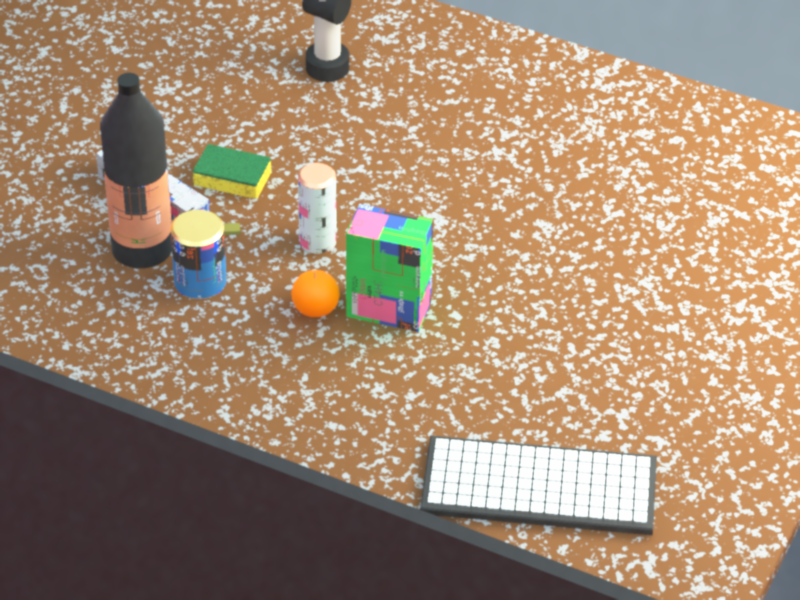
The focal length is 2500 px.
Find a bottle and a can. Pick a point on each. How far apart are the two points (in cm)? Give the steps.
Bottle: pixel (136, 177), depth ≈ 344.5 cm
Can: pixel (317, 208), depth ≈ 352.5 cm
Difference across the image ≈ 25.0 cm
Depth difference = 352.5 - 344.5 = 8.0 cm
Distance = √(difference across the image² + depth difference²) = √(25.0² + 8.0²) = 26.2 cm
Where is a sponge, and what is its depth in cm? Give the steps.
Pixel: (232, 171)
Edge pixels: (197, 163), (267, 178)
Span in the image = √((267 - 197)² + (178 - 163)²) = 72 px
Physical span ≈ 10.5 cm
Depth = focal length · physical span / span in the image = 2500 · 10.5 / 72 = 364.6 cm
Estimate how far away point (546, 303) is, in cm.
352.5
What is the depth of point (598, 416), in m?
3.371
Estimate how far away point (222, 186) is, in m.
3.675
